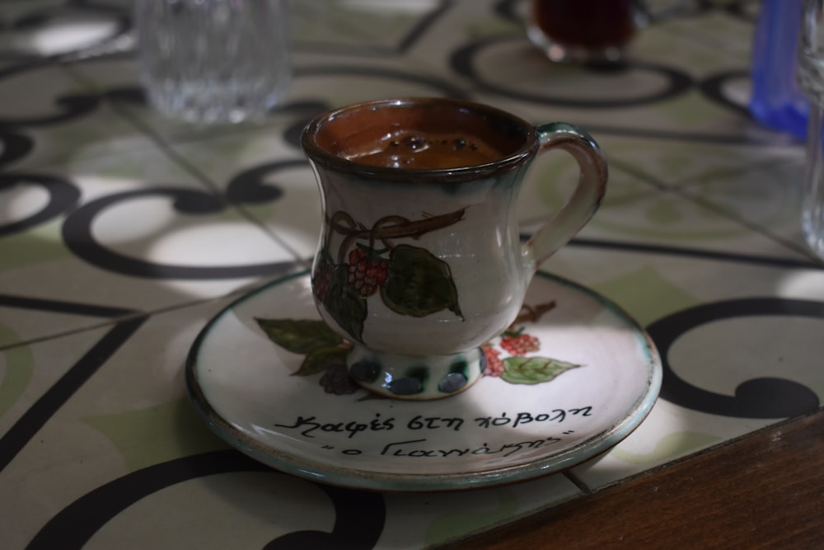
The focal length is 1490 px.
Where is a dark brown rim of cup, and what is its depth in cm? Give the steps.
Position in the image: (421, 120)
Opposite edges: (301, 135), (536, 135)
Apparent span = 536 - 301 = 235 px
True span ~ 6.6 cm
Depth = focal length * true span / apparent span = 1490 * 6.6 / 235 = 41.8 cm
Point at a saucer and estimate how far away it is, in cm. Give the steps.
Position in the image: (437, 440)
Opposite edges: (189, 394), (657, 391)
Apparent span = sqrt((657 - 189)**2 + (394 - 391)**2) = 468 px
True span ~ 13.0 cm
Depth = focal length * true span / apparent span = 1490 * 13.0 / 468 = 41.4 cm
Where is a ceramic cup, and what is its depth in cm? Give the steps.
Position in the image: (433, 234)
Opposite edges: (373, 390), (479, 105)
Apparent span = sqrt((479 - 373)**2 + (390 - 105)**2) = 304 px
True span ~ 8.3 cm
Depth = focal length * true span / apparent span = 1490 * 8.3 / 304 = 40.7 cm
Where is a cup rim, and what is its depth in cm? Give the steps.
Position in the image: (418, 173)
Opposite edges: (301, 143), (538, 143)
Apparent span = 538 - 301 = 237 px
True span ~ 6.3 cm
Depth = focal length * true span / apparent span = 1490 * 6.3 / 237 = 39.6 cm
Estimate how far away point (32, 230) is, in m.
0.570
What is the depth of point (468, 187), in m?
0.395
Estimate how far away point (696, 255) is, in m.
0.555
